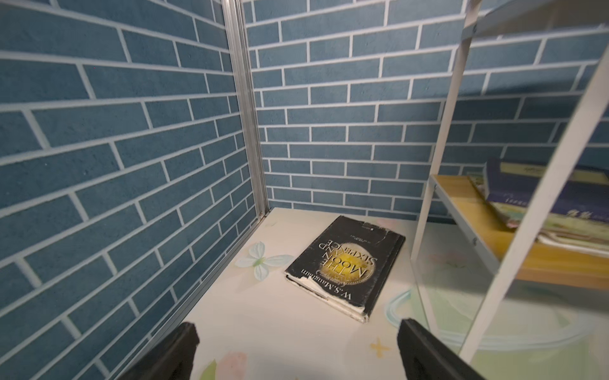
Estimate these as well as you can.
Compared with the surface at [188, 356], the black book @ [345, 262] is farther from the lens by 0.31 m.
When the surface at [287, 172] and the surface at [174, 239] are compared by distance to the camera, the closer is the surface at [174, 239].
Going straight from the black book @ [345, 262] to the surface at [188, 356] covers 0.34 m.
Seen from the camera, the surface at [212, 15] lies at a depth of 0.43 m.
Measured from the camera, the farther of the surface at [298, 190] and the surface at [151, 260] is the surface at [298, 190].
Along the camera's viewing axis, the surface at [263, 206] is 0.63 m out.
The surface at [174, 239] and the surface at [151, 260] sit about 0.05 m from each other.
